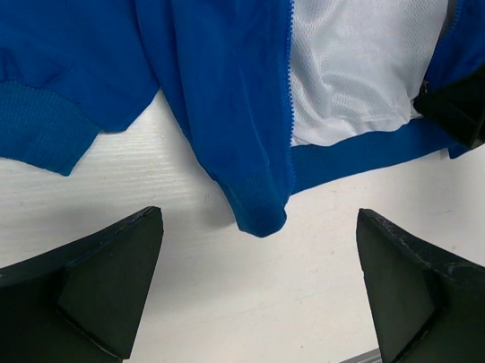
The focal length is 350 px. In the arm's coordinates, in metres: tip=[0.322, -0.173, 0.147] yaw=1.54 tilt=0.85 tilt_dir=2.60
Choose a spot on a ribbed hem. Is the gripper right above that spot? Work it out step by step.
Ribbed hem: at (40, 130)
Where the gripper would land: (178, 173)
Gap right in the picture ≈ -0.083 m
Gap up in the picture ≈ 0.034 m
Picture right, in the arm's axes = (cos(yaw), sin(yaw)) = (cos(1.54), sin(1.54)) = (0.031, 1.000)
Picture up, in the arm's axes = (-sin(yaw), cos(yaw)) = (-1.000, 0.031)
Move = gap right × picture right + gap up × picture up = -0.083 × (0.031, 1.000) + 0.034 × (-1.000, 0.031) = (-0.037, -0.082) m
Goal = tip + move = (0.322, -0.173) + (-0.037, -0.082) = (0.285, -0.255) m
Length of the move = √((-0.037)² + (-0.082)²) = 0.090 m
Lined up (within 0.02 m)? 0.090 ≥ 0.02, so no
